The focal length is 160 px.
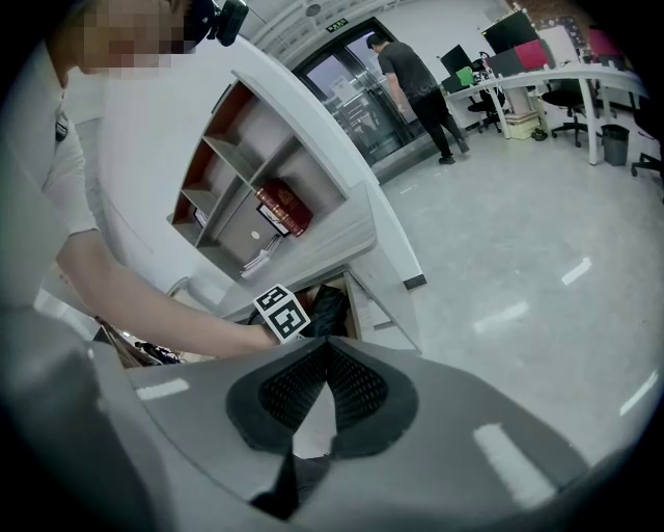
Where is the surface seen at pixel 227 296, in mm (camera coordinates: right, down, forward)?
(-591, 201, 811)

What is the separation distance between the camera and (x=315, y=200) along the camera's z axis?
68.1 cm

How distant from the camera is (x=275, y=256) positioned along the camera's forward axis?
25.35 inches

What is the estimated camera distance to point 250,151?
21.85 inches

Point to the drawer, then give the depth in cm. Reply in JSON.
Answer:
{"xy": [359, 302], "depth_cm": 35.9}

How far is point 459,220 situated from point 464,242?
0.261m

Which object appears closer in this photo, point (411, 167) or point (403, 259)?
point (403, 259)

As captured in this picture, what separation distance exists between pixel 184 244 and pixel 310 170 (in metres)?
1.216

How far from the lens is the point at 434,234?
1132 mm

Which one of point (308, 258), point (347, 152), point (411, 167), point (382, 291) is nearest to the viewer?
point (308, 258)

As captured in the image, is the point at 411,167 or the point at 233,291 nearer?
the point at 233,291

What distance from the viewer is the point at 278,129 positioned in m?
0.492

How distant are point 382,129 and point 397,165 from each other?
30.00 inches

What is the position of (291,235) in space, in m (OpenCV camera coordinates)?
(-0.185, -0.132, 0.745)

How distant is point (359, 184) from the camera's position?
585 millimetres

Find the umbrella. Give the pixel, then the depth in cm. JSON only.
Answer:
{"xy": [327, 311], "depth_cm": 34.8}

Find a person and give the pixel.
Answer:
(410, 72)

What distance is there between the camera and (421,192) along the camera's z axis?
5.362 feet

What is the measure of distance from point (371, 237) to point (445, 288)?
0.860 m

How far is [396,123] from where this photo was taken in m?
2.184
